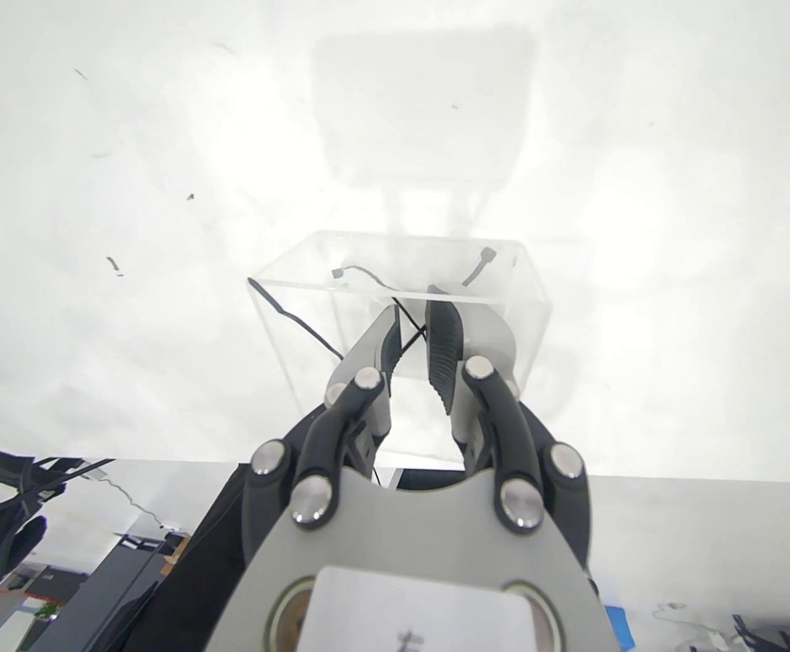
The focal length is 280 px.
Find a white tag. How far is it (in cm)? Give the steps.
Position in the image: (358, 610)
Edges: (308, 609), (530, 609)
Span in pixels = 530 - 308 = 222 px
Real span ≈ 3.6 cm
Distance = focal length · real span / span in pixels = 280 · 3.6 / 222 = 4.5 cm
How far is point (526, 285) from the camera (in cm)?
12.0
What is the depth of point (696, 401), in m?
0.14
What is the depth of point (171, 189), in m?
0.12
